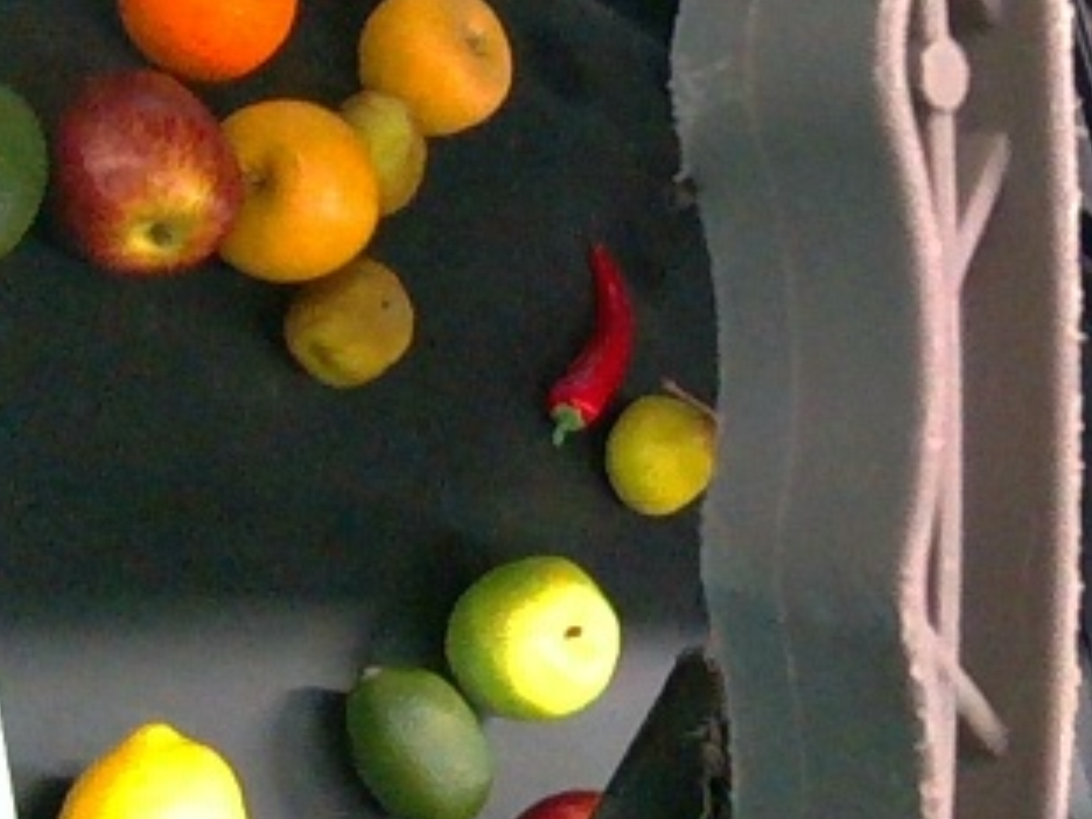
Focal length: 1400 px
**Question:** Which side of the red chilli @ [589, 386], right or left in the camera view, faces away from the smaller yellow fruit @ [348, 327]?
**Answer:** Right

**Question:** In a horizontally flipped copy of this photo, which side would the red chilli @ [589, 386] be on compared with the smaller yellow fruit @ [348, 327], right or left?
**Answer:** Left

